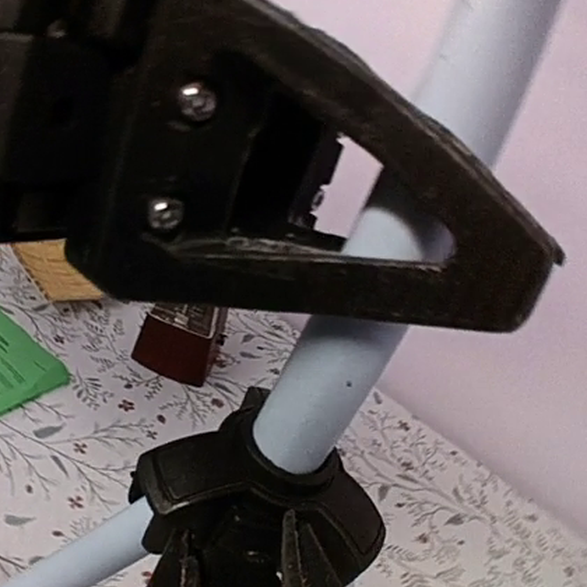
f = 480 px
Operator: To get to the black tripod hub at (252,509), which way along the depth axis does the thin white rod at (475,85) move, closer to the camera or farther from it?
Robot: Farther
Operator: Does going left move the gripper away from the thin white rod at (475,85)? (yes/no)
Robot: Yes
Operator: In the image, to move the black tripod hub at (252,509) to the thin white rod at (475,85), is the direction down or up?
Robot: Up
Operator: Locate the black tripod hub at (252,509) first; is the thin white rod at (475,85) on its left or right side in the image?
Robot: Right
